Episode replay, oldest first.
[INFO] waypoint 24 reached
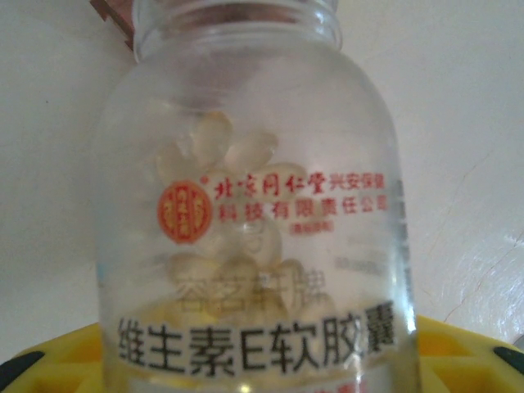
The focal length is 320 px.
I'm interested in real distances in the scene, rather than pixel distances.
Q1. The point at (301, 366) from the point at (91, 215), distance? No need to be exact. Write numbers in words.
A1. Nine centimetres.

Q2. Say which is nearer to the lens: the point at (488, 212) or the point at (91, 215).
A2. The point at (91, 215).

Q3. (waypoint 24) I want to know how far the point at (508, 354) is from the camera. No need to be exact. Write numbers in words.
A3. Six centimetres.

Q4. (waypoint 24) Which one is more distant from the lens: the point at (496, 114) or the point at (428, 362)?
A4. The point at (496, 114).

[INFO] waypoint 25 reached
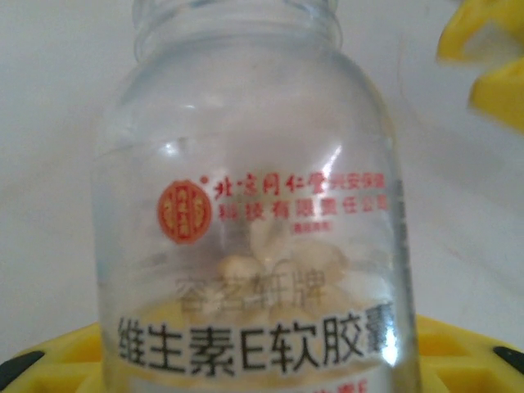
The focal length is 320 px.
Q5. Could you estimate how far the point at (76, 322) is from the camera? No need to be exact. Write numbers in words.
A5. Twenty-two centimetres.

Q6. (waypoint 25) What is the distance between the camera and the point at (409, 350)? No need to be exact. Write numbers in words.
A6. Seven centimetres.

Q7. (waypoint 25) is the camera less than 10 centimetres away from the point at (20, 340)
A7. No.

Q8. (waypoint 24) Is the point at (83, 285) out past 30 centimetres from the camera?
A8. No.

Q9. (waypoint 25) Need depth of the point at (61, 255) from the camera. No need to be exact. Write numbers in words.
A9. Twenty-four centimetres.

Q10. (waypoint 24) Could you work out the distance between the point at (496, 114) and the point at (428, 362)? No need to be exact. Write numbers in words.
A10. Fourteen centimetres.

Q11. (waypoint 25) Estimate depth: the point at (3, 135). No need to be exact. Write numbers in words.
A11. Twenty-eight centimetres.

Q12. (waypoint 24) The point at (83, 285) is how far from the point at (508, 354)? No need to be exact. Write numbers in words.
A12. Twelve centimetres.

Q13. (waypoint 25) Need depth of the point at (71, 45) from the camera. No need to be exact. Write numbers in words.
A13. Thirty-five centimetres.

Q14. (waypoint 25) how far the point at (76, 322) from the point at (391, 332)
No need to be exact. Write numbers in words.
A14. Twenty-two centimetres.

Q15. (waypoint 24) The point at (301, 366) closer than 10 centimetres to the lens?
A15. Yes.

